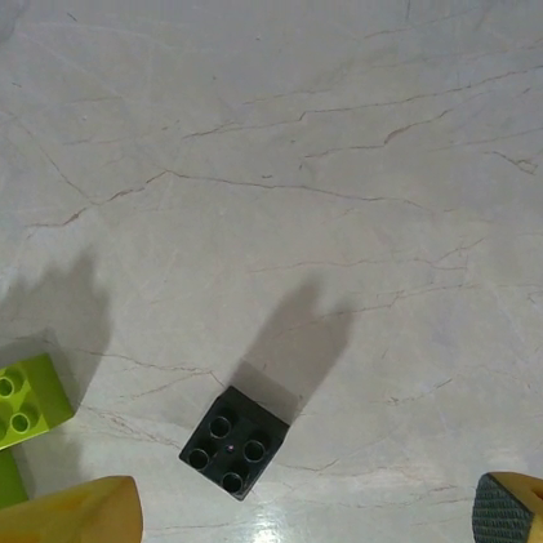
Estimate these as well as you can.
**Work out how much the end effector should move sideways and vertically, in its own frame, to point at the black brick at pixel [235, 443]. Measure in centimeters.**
Move the gripper 3 cm left and 6 cm down.

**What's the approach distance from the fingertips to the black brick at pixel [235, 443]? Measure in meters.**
About 0.09 m, forward only.

